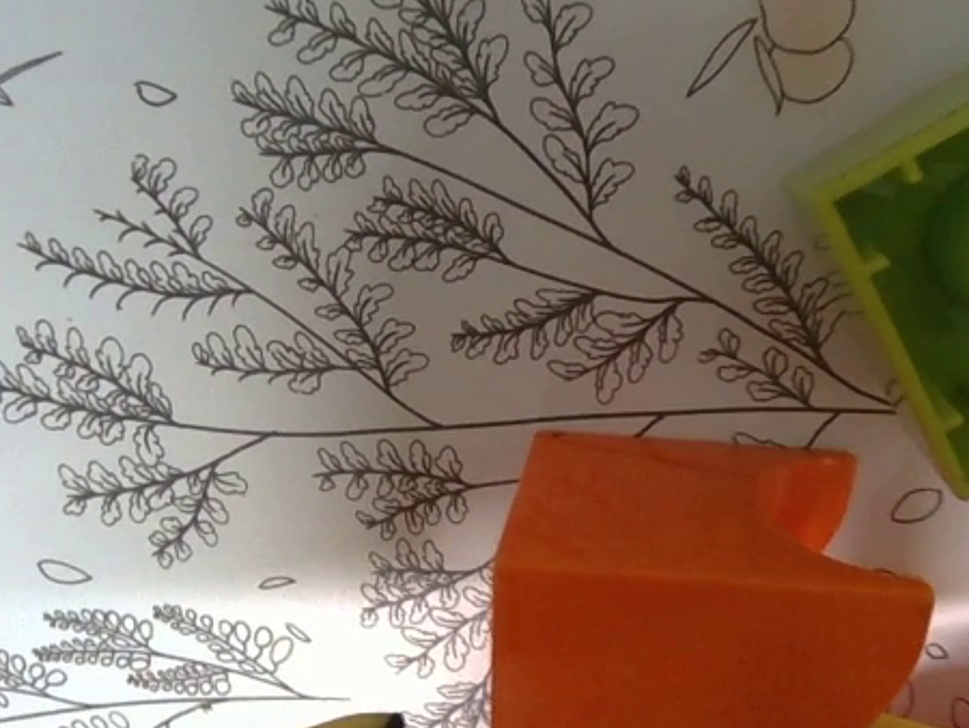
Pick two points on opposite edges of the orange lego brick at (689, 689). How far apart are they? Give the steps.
Real size ~ 3.6 cm
Edges: (493, 688), (893, 691)
Apparent size = sqrt((893 - 493)**2 + (691 - 688)**2) = 400 px
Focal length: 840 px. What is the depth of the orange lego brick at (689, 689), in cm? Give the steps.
Distance = focal length * real size / apparent size = 840 * 3.6 / 400 = 7.6 cm
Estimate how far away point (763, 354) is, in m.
0.096
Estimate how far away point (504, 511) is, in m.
0.105
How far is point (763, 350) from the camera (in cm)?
9.6
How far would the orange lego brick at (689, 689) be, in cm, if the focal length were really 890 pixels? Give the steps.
Distance = focal length * real size / apparent size = 890 * 3.6 / 400 = 8.0 cm
